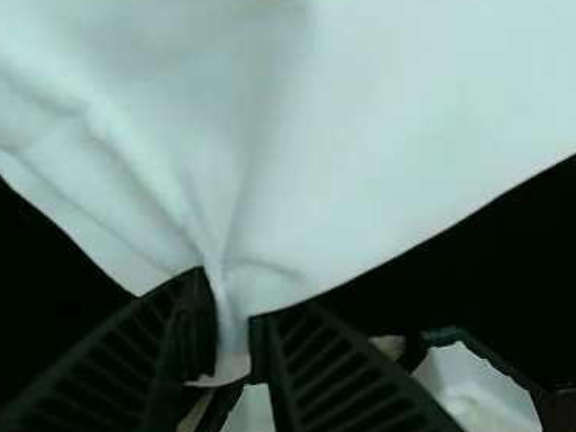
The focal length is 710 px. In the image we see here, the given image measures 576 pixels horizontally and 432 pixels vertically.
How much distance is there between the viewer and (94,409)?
10.3 centimetres

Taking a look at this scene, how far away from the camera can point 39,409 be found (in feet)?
0.328

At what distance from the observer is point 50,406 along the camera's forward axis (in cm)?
10.1

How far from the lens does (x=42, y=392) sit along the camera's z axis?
0.336 ft

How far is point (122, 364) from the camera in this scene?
0.363 ft
